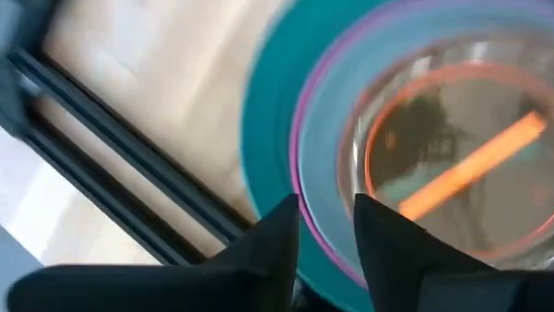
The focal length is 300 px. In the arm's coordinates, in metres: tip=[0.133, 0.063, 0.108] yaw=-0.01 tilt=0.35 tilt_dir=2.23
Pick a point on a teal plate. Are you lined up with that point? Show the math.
Teal plate: at (333, 6)
Spot straight below the gripper: (344, 171)
Error right in the image ≈ -0.007 m
Error up in the image ≈ 0.107 m
Image right, in the arm's axes = (cos(yaw), sin(yaw)) = (cos(-0.01), sin(-0.01)) = (1.000, -0.010)
Image up, in the arm's axes = (-sin(yaw), cos(yaw)) = (0.010, 1.000)
Move = error right * image right + error up * image up = -0.007 * (1.000, -0.010) + 0.107 * (0.010, 1.000) = (-0.006, 0.107) m
New position = tip + move = (0.133, 0.063) + (-0.006, 0.107) = (0.127, 0.170) m
Distance to move = sqrt((-0.006)^2 + 0.107^2) = 0.107 m
Lined up (within 0.02 m)? 0.107 >= 0.02, so no
